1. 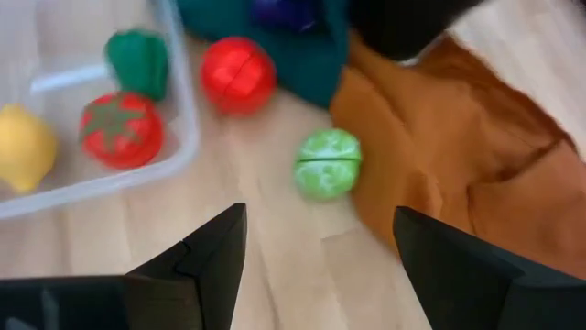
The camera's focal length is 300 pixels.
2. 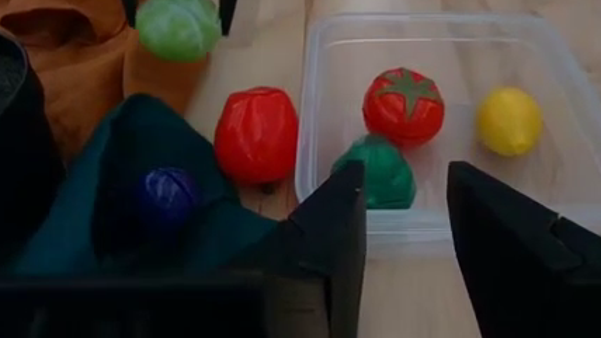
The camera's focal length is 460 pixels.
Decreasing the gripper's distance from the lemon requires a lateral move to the right.
